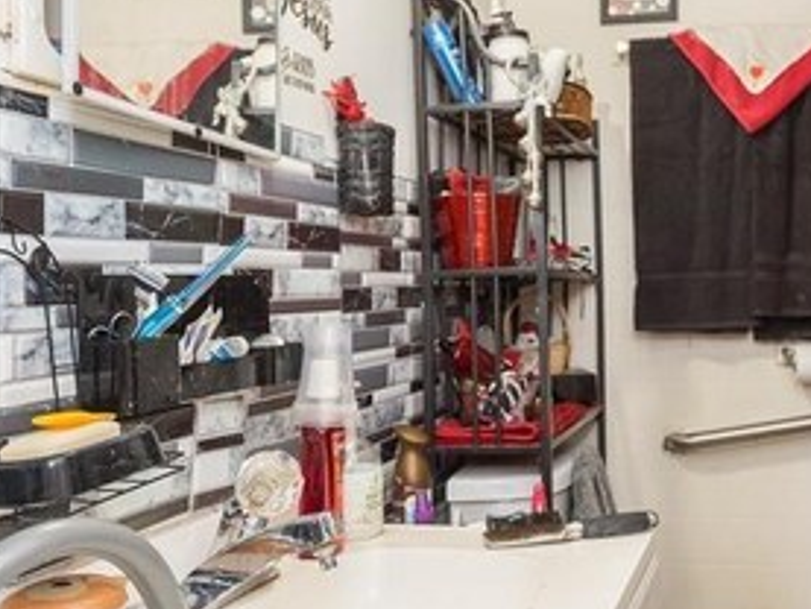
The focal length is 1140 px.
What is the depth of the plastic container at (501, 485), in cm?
186.0
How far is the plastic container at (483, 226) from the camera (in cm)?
195.1
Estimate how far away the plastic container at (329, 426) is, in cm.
140.5
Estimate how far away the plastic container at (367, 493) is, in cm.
137.7
